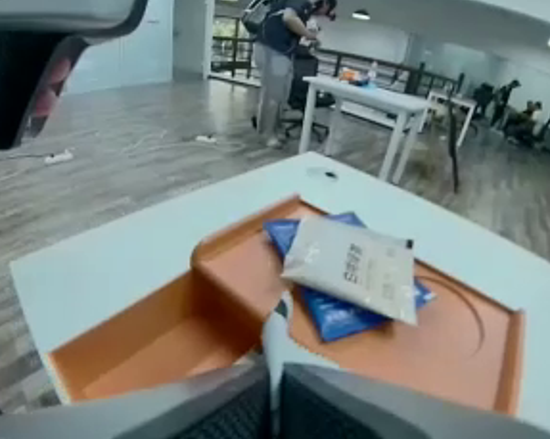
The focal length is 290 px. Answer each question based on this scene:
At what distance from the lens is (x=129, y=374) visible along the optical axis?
0.623 ft

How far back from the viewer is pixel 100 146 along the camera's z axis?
2411mm

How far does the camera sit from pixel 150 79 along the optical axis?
5021mm

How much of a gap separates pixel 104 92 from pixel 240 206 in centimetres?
516.5

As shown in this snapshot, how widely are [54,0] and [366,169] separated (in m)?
2.704

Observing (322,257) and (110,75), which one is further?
(110,75)

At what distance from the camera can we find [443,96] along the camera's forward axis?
4.028 meters

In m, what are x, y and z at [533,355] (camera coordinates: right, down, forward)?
(0.289, 0.152, 0.239)

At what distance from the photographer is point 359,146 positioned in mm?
3128

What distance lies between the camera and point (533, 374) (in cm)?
21.9

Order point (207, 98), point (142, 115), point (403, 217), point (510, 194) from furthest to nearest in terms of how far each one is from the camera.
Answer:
point (207, 98) → point (142, 115) → point (510, 194) → point (403, 217)

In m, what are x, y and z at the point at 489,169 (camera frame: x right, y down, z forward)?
(2.862, -0.673, 3.309)

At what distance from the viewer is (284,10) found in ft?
6.895

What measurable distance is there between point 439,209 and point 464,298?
1.087 ft

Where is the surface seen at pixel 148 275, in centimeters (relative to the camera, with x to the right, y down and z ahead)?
(-13.3, 5.8, 28.9)

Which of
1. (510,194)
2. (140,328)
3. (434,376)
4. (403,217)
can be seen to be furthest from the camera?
(510,194)

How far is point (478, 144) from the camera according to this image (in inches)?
173.97

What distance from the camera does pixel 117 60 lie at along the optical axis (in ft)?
14.608

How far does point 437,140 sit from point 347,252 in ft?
15.245

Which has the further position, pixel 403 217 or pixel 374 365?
pixel 403 217

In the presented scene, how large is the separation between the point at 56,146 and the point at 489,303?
319.6cm

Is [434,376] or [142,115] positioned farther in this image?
[142,115]

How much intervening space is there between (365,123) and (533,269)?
4.156m
